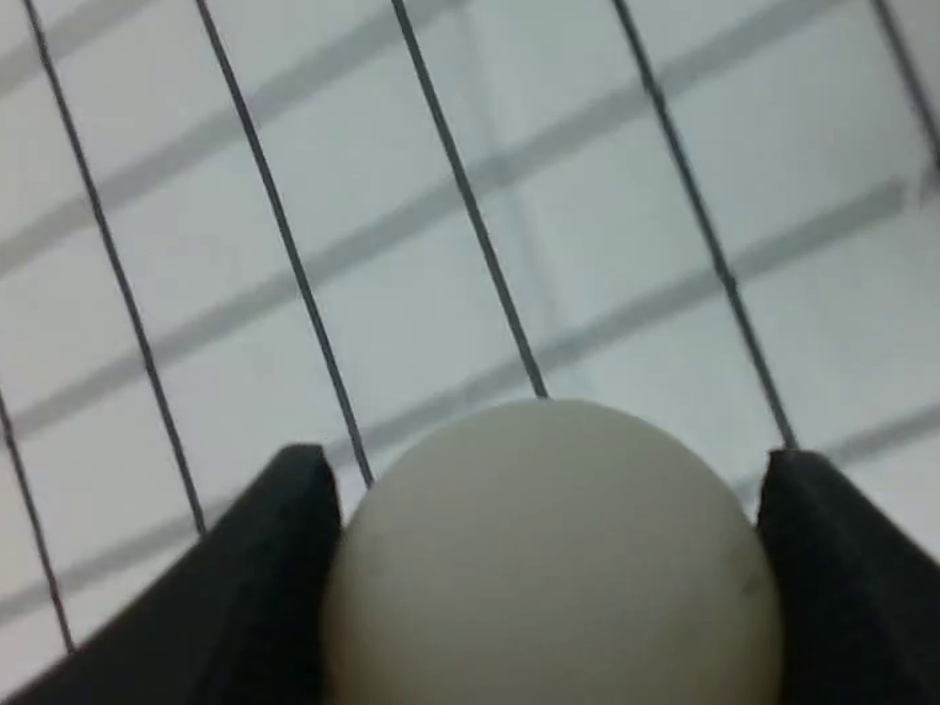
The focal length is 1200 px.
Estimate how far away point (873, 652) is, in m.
0.085
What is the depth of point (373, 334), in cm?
24.5
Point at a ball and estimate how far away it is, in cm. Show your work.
Pixel: (552, 576)
Edges: (337, 552), (764, 552)
Size in pixels = 764 - 337 = 427 px
Actual size: about 3.8 cm
Depth = focal length * actual size / size in pixels = 1200 * 3.8 / 427 = 10.7 cm
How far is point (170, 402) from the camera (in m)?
0.264
